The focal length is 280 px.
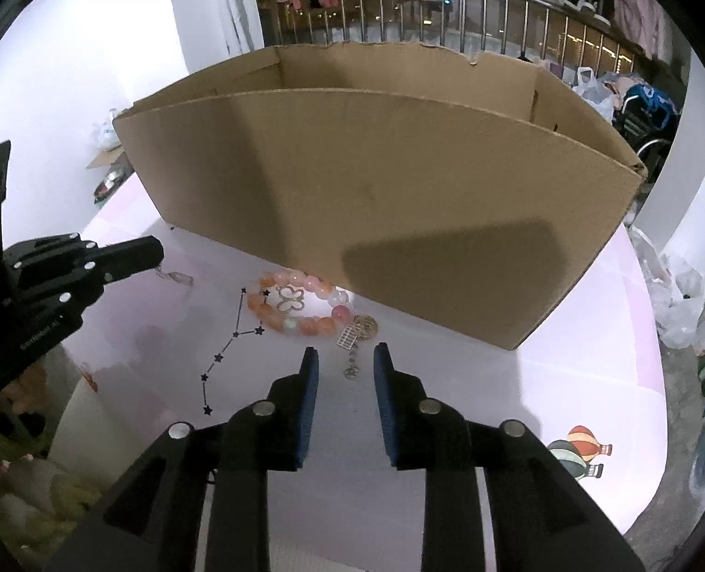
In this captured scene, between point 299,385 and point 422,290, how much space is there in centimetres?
7.0

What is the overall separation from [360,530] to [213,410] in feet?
0.315

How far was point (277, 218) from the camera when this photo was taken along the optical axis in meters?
0.135

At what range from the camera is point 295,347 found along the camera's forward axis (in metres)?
0.147

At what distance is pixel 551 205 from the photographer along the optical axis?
0.215 ft

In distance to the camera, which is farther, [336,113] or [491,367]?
[491,367]

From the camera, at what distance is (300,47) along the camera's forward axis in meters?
0.232

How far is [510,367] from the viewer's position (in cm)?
13.0

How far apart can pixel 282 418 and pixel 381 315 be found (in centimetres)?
8.8

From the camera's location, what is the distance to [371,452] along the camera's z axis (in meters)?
0.114

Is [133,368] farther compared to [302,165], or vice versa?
[133,368]

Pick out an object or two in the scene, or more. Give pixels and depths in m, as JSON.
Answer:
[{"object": "cardboard box", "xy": [393, 203], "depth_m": 0.095}]

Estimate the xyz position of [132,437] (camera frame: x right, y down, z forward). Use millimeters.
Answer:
(-132, 92, 114)

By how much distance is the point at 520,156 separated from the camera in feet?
0.195

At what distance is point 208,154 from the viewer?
0.115 m

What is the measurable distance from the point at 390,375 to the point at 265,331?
0.281 ft

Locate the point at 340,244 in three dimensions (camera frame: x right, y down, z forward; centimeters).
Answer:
(-0.6, -1.9, 13.0)

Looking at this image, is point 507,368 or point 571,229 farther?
point 507,368
